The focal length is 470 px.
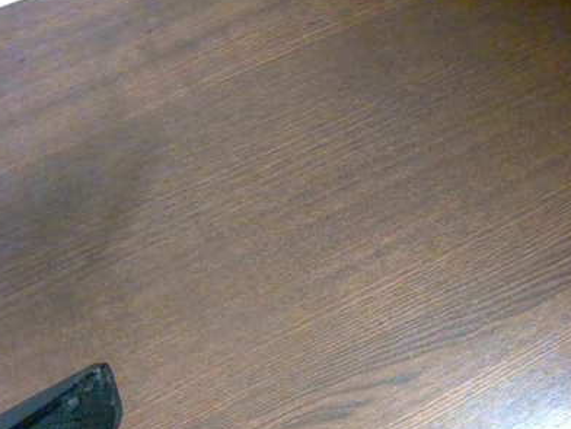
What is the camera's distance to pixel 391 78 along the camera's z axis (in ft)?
1.29

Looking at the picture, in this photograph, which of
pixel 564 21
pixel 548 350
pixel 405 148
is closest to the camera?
pixel 548 350

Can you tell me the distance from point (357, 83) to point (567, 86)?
18.3 cm

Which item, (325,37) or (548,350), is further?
(325,37)

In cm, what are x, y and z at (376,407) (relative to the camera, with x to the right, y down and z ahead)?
(6.3, 13.3, 32.0)

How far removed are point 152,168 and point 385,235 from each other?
187 mm

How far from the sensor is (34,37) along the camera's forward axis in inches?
16.72

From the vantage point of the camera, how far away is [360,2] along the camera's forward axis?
41.7cm

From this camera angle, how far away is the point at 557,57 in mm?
389

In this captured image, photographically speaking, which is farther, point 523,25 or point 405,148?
point 523,25

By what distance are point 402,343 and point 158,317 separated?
17.5 centimetres

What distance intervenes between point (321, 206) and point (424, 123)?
0.11 metres

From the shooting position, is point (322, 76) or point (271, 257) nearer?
point (271, 257)

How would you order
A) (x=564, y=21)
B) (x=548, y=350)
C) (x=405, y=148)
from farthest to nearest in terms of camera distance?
1. (x=564, y=21)
2. (x=405, y=148)
3. (x=548, y=350)

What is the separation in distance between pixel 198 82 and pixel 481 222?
0.837 feet

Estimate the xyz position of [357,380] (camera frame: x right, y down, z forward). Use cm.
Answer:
(5.1, 11.6, 32.6)

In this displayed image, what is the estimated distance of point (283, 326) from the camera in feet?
1.12

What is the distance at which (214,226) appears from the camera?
1.198 ft

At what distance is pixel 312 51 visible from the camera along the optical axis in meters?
0.40

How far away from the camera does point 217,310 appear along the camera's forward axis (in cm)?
34.7

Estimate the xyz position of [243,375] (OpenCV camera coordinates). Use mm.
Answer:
(-28, 112, 333)

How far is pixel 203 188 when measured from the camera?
1.229 ft

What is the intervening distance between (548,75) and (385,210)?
0.19 meters
